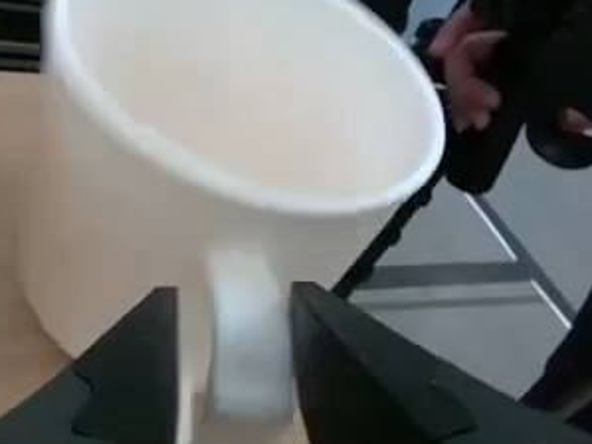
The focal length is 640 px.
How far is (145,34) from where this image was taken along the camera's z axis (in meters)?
0.151

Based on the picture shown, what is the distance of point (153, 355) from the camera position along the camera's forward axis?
7.7 centimetres

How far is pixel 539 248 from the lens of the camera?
2052 millimetres

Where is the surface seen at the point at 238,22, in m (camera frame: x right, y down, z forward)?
(-0.014, -0.049, 0.157)

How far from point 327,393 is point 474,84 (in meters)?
0.279

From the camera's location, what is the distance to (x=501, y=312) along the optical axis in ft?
5.813

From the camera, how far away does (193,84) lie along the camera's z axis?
163 mm

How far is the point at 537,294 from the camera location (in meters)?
1.891

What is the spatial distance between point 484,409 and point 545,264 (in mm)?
2052

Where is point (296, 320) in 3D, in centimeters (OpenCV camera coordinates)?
(-0.1, 1.5, 10.3)

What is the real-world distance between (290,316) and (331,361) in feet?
0.080

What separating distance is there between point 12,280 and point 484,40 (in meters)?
0.248

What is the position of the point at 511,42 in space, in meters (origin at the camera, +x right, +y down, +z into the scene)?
(0.096, -0.082, 0.311)

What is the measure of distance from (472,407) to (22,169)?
0.183 m

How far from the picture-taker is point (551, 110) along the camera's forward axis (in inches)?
11.44

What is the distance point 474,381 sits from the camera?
7.5 centimetres

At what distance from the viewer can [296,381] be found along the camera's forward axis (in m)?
0.102

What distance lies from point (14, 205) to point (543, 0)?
0.219 metres
